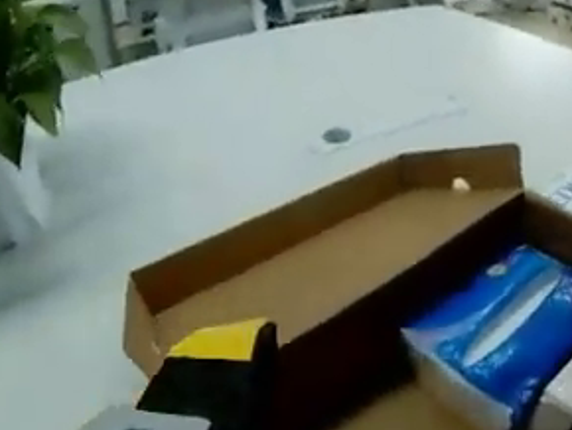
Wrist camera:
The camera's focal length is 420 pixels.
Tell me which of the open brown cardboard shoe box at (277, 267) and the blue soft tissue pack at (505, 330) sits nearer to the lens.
blue soft tissue pack
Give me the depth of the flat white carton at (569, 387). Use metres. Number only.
0.188
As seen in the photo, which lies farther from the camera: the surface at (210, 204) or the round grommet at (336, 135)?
round grommet at (336, 135)
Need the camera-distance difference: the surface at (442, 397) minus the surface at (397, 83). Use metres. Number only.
-0.414
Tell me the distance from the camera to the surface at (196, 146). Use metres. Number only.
0.583
